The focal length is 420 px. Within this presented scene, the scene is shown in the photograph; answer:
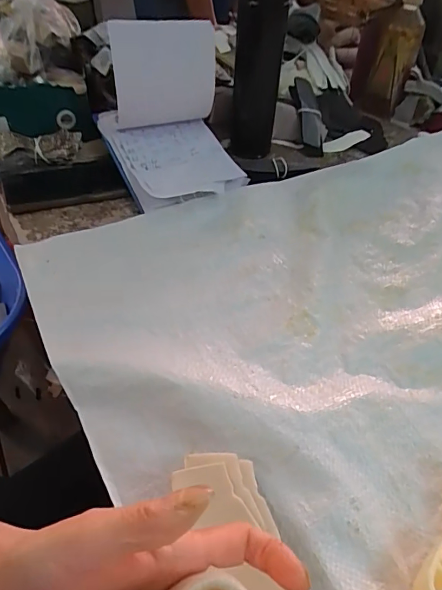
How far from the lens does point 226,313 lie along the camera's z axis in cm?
41.0

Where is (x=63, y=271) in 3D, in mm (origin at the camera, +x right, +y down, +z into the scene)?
(-165, -24, 444)

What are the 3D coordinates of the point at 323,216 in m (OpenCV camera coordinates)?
(0.132, -0.100, 0.538)

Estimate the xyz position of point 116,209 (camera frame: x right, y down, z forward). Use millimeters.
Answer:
(-132, -107, 541)

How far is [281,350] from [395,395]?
106 mm

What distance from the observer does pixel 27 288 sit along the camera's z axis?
1.409 feet

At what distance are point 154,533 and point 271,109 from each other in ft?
2.104

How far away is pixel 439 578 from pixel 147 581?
0.178 metres

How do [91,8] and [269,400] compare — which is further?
[91,8]

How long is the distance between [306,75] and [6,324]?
66.5 centimetres

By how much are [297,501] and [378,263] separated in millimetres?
311

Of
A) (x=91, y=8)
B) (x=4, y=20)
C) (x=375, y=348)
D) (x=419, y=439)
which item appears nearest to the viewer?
(x=419, y=439)

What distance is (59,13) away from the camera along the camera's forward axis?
0.617 meters

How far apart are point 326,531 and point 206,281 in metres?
0.263

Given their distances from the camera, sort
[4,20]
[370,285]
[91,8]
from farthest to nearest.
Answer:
[91,8] > [4,20] > [370,285]

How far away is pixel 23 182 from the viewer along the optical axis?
1.918 ft

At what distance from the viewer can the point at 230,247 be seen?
0.489 metres

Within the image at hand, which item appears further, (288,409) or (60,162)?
(60,162)

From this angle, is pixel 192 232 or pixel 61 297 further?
pixel 192 232

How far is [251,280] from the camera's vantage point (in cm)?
45.5

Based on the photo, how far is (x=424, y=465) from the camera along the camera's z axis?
0.310 metres

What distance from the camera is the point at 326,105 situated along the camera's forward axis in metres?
0.790

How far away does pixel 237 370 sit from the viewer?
35.5 centimetres
